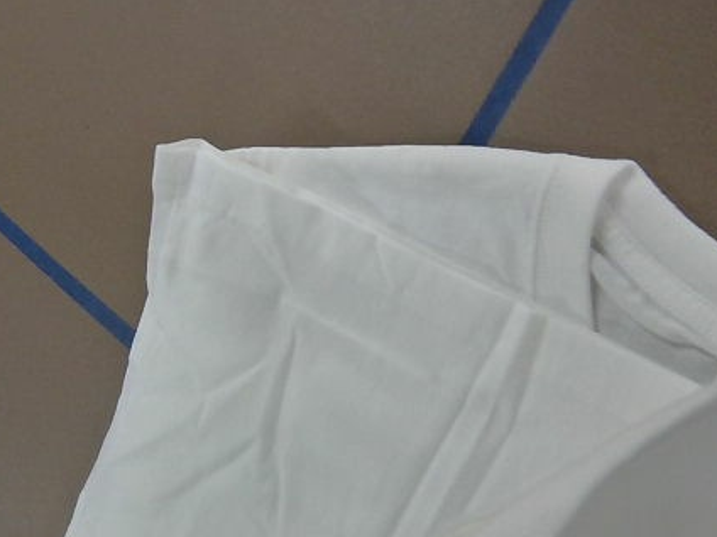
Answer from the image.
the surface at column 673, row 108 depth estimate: 274 millimetres
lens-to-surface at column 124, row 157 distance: 388 millimetres
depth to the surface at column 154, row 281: 376 millimetres
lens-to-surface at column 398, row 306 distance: 316 millimetres
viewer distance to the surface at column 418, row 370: 312 millimetres
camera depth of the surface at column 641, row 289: 274 millimetres
